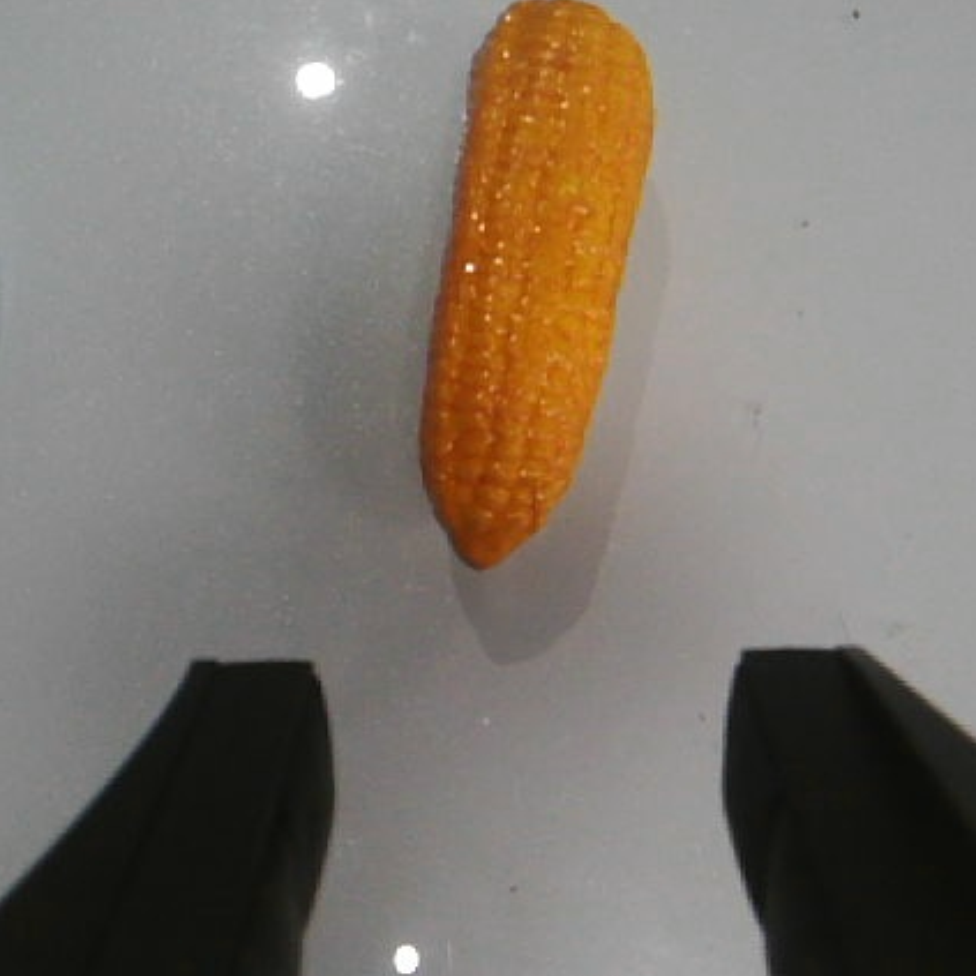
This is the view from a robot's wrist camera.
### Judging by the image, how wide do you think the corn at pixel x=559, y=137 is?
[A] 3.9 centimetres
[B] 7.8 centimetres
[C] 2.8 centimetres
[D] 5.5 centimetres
A

